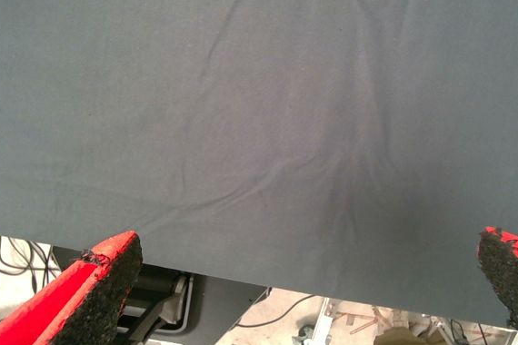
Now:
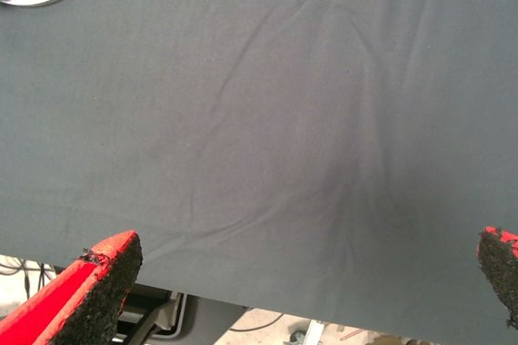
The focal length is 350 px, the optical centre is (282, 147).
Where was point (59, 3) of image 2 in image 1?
out of view
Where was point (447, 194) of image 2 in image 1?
[450, 157]
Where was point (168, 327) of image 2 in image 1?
[174, 320]
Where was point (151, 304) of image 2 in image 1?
[154, 297]
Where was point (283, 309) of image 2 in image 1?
[282, 284]
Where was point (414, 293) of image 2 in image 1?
[420, 264]
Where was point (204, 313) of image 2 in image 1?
[210, 307]
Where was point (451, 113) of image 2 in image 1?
[451, 70]
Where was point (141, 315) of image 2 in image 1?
[144, 309]
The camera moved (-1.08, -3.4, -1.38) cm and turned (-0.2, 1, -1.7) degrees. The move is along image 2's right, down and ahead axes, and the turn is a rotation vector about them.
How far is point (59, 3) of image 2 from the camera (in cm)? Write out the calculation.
Match in image 1: out of view, so can't triangulate
Depth: about 30.9 cm
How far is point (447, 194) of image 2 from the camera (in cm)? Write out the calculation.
Match in image 1: (450, 157)
Lens distortion: small
Without the rotation = (450, 157) rotated by (0.2, -1, 1.7) degrees = (442, 161)
Parallax in y = 161 - 194 = -33 px
Pixels from centre = 161 - 147 = 14 px
Depth = (focal length * move down - pixels from centre * move ahead) / parallax = (350 * (-3.4) - 14 * (-1.38)) / (-33) = (-1190 - (-19.32)) / (-33) = -1170.68 / (-33) = 35.5 cm
